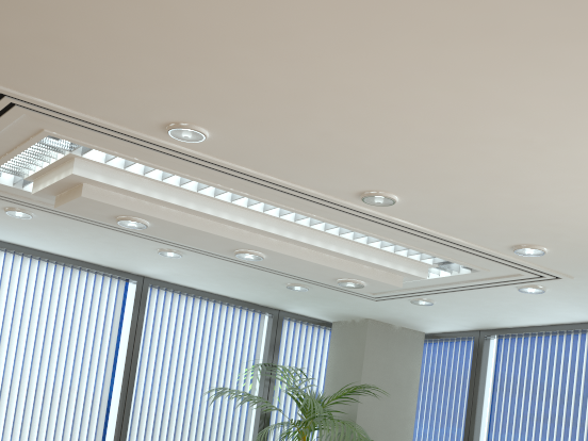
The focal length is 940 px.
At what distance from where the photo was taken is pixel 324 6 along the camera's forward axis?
3.66 metres

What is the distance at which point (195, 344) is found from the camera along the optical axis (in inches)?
371

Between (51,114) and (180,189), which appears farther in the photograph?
(180,189)

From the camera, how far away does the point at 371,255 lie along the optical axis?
22.9ft

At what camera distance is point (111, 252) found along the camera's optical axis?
8208 millimetres

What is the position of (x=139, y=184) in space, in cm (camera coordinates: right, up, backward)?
(-97, 22, -595)

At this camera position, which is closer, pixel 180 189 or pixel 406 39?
pixel 406 39

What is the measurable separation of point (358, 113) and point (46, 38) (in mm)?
1464

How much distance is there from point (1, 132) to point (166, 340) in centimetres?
420

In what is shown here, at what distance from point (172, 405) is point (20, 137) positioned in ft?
14.3

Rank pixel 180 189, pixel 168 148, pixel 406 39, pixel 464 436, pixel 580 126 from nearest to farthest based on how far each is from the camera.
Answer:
1. pixel 406 39
2. pixel 580 126
3. pixel 168 148
4. pixel 180 189
5. pixel 464 436

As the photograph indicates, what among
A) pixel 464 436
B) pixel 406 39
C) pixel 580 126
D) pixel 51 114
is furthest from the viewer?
pixel 464 436

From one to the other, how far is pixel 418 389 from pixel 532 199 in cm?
489

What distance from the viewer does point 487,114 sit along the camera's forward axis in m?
4.44

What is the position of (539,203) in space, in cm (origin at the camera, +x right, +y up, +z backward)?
(139, 8, -557)

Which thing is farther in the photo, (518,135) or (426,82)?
(518,135)

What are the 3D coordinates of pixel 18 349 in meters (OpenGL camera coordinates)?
(-2.49, -1.15, -8.29)

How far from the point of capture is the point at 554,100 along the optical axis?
423 centimetres

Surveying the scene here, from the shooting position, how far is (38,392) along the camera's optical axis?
834cm

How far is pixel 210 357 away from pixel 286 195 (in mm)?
3938

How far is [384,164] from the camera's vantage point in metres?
5.23

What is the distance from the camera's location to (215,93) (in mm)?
4545

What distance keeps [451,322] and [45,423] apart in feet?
13.3
